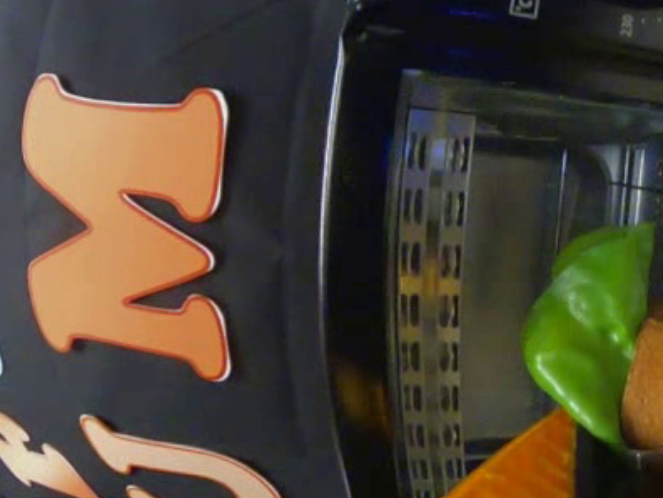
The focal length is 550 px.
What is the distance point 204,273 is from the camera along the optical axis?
63.3 centimetres

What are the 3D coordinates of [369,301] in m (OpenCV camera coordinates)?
(0.008, 0.013, 0.118)

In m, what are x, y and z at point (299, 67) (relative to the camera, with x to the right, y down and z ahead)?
(-0.048, -0.214, 0.571)

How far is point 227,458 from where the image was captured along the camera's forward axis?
2.317 feet

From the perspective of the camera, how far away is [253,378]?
26.11 inches

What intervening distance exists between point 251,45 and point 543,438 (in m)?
0.56

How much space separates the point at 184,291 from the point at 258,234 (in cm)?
12.6

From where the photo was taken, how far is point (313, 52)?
0.57 meters

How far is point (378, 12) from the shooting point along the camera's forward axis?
0.09 meters

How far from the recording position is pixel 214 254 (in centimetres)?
62.7

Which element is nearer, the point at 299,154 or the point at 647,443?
the point at 647,443

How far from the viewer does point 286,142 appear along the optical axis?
590 millimetres

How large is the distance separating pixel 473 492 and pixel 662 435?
45 millimetres

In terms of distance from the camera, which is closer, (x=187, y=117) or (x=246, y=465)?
(x=187, y=117)

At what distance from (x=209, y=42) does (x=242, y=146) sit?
0.14 m

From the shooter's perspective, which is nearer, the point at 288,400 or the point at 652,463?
the point at 652,463

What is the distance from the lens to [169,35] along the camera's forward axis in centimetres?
58.3
